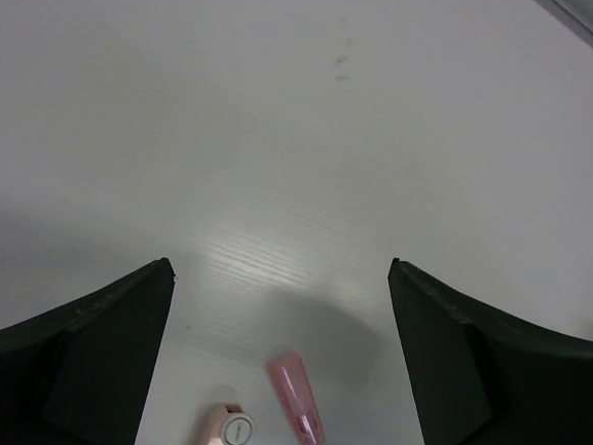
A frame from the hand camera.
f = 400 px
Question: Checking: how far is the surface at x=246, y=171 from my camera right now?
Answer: Measured from the camera, the surface at x=246, y=171 is 33.8 centimeters away.

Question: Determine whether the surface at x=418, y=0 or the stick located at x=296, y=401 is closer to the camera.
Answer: Of the two, the surface at x=418, y=0 and the stick located at x=296, y=401, the one nearest the camera is the stick located at x=296, y=401.

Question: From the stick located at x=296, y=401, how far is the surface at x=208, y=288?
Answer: The stick located at x=296, y=401 and the surface at x=208, y=288 sit about 12.0 centimeters from each other.

